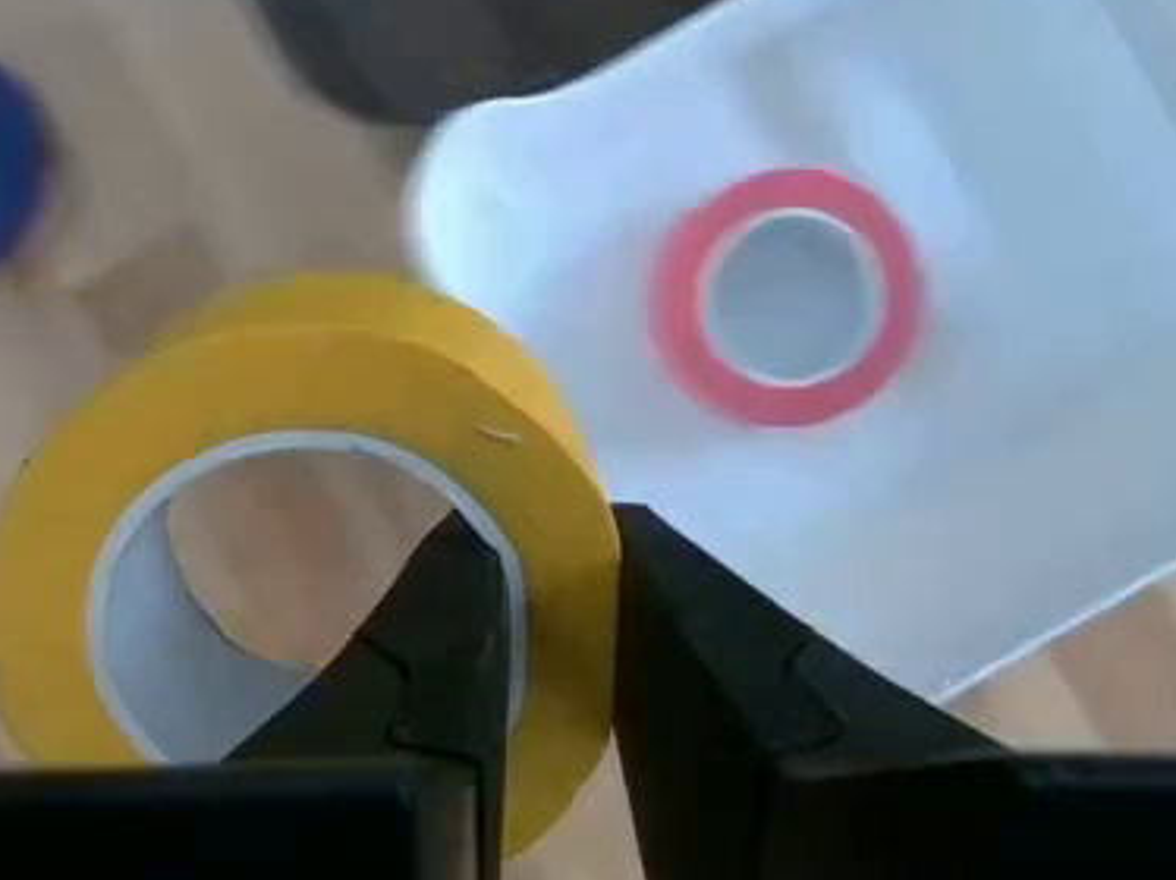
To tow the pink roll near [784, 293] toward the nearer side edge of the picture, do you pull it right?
yes
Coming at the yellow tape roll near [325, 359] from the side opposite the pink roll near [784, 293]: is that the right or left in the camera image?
left
